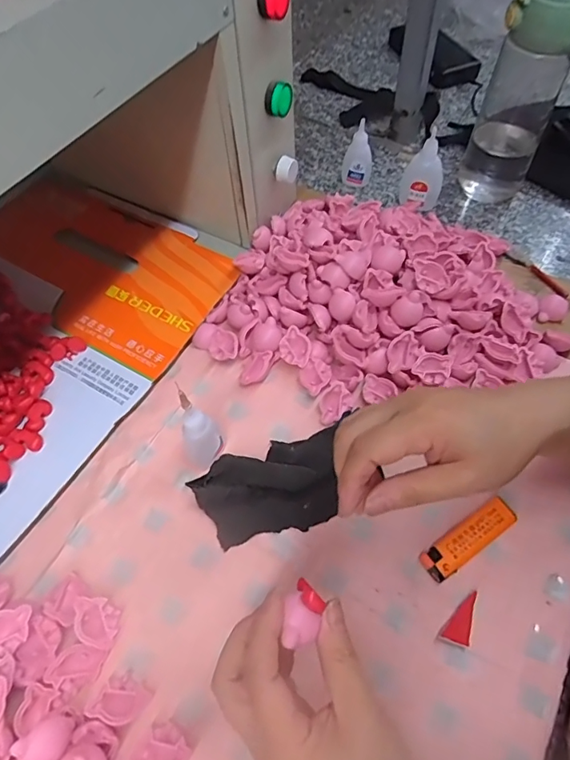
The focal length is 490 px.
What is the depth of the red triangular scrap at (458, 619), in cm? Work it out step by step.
Opposite edges: (474, 590), (465, 648)
Actual span ≈ 4.2 cm
Span in the image = √((474 - 465)² + (648 - 590)²) = 59 px
Depth = focal length · actual span / span in the image = 490 · 4.2 / 59 = 34.9 cm
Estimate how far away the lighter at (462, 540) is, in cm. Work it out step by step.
Opposite edges: (426, 571), (507, 504)
Actual span ≈ 7.9 cm
Span in the image = √((507 - 426)² + (571 - 504)²) = 105 px
Depth = focal length · actual span / span in the image = 490 · 7.9 / 105 = 36.9 cm
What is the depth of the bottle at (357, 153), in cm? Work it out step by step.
Opposite edges: (364, 118), (353, 188)
Actual span ≈ 8.4 cm
Span in the image = √((364 - 353)² + (188 - 118)²) = 71 px
Depth = focal length · actual span / span in the image = 490 · 8.4 / 71 = 58.0 cm
